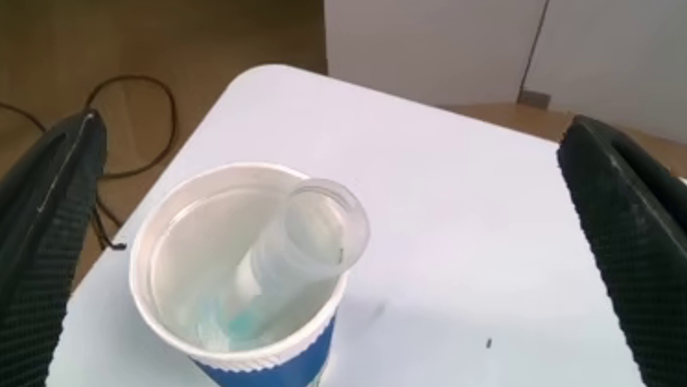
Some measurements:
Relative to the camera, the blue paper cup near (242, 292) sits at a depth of 207 mm.
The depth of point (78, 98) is 1452 mm.
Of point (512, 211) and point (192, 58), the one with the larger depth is point (192, 58).
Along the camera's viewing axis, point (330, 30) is 1122 mm out.
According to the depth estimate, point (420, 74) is 1215 mm from the camera.
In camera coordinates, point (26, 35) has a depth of 1602 mm.
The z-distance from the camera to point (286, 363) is 206 mm.
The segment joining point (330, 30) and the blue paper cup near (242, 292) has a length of 978 mm.
